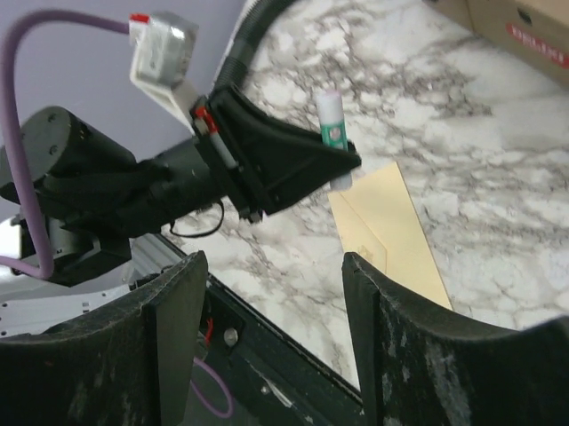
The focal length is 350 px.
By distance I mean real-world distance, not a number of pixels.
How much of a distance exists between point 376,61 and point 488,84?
6.46 inches

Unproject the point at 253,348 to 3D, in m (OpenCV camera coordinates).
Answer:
(-0.053, 0.211, 0.551)

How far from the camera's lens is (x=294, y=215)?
55.4 centimetres

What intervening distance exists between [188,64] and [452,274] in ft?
1.163

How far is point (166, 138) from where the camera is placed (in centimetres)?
76.9

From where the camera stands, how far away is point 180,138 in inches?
31.12

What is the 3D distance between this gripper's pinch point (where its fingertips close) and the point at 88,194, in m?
0.157

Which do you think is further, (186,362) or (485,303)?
(485,303)

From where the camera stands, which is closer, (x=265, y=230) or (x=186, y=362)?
(x=186, y=362)

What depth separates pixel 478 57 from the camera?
1.409 ft

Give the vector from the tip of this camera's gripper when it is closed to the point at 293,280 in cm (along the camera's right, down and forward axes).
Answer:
(1.6, 8.0, 38.3)

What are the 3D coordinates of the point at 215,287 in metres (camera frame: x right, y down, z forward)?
(-0.129, 0.129, 0.627)

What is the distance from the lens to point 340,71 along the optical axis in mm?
551

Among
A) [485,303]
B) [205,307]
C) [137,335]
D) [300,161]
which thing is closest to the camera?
[137,335]

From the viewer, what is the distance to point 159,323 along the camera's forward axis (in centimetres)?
9.3

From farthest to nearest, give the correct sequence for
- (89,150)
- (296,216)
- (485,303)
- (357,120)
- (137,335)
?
(296,216) → (357,120) → (485,303) → (89,150) → (137,335)

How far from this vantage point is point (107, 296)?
474mm

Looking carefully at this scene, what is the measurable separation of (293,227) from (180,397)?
44.4 centimetres

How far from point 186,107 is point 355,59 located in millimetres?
387

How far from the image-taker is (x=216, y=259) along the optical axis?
0.641m

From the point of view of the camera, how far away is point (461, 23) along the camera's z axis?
0.436m

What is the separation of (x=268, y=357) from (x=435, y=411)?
50.6 cm

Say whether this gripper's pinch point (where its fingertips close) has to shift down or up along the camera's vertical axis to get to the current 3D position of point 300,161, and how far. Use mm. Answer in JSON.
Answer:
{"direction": "up", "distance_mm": 61}

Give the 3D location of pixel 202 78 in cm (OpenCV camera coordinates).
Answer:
(-18.9, -30.6, 77.3)

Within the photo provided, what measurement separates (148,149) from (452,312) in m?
0.766

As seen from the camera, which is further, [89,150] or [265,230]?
[265,230]

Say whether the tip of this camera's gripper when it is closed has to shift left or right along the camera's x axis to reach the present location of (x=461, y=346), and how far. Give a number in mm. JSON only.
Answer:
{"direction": "right", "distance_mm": 29}
